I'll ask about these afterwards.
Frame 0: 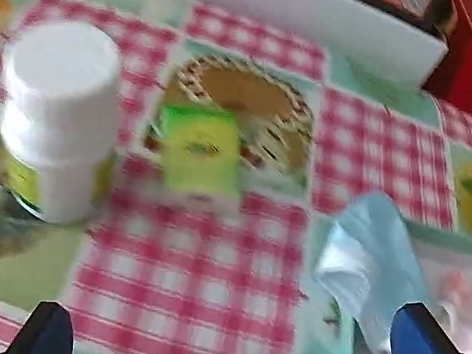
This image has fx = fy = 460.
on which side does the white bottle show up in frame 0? Left
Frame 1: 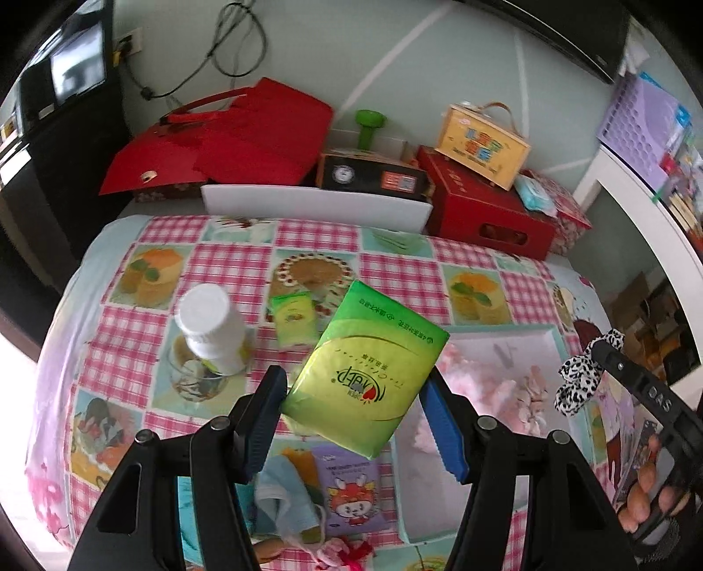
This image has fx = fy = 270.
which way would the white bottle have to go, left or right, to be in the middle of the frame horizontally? Right
